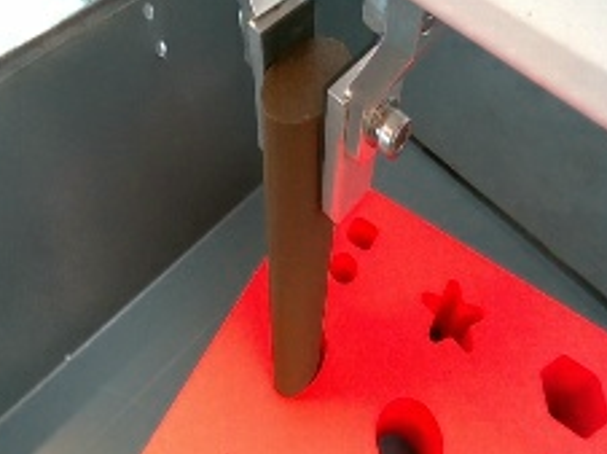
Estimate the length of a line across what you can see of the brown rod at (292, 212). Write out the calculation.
Actual span ≈ 14.9 cm
Opposite edges: (276, 390), (308, 42)
Span in the image = √((308 − 276)² + (390 − 42)²) = 349 px
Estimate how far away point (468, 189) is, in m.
0.362
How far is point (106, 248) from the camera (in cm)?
29.6
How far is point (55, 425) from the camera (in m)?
0.281
